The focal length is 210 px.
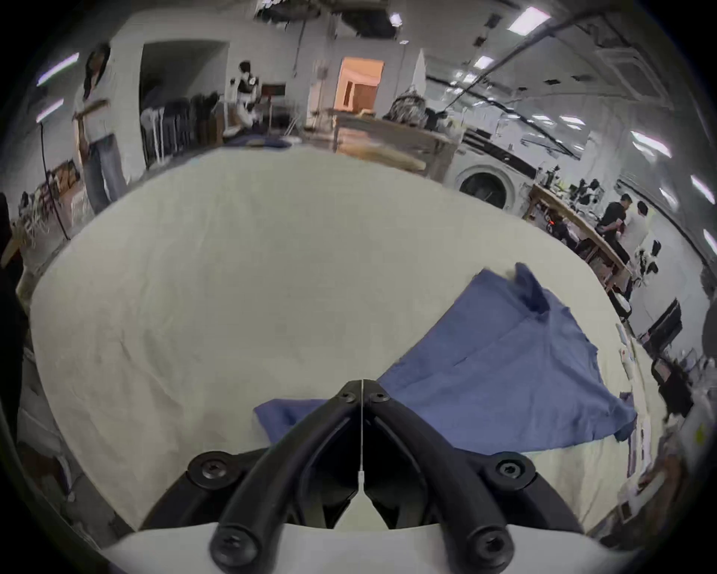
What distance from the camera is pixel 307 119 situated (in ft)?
13.999

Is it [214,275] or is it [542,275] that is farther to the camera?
[542,275]

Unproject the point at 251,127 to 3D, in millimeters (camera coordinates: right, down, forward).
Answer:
(-1660, -2473, 2401)

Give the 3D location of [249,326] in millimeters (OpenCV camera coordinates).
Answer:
(-113, 41, 200)

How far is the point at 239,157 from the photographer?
0.532 m

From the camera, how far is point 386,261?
1.034 ft

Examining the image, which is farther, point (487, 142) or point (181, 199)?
point (487, 142)

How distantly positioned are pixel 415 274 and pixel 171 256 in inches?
14.40

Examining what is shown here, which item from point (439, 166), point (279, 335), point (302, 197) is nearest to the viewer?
point (279, 335)

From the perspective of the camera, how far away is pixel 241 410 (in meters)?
0.147

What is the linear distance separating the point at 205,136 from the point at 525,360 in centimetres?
496.7

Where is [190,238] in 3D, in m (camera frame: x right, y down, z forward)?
(-0.261, -0.076, 0.258)

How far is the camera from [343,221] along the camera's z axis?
1.193 ft

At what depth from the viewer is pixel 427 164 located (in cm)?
142.0

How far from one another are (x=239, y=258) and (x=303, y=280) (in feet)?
0.315

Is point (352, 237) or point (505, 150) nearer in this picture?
point (352, 237)

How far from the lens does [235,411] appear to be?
0.145 metres

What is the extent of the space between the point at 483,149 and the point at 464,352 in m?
1.346

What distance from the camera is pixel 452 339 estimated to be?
0.810 ft

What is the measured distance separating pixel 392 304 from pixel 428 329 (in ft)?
0.175

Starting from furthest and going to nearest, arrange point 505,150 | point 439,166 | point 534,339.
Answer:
point 439,166 > point 505,150 > point 534,339

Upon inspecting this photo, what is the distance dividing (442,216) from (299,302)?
429 mm

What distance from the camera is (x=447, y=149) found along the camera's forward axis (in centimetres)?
115.3
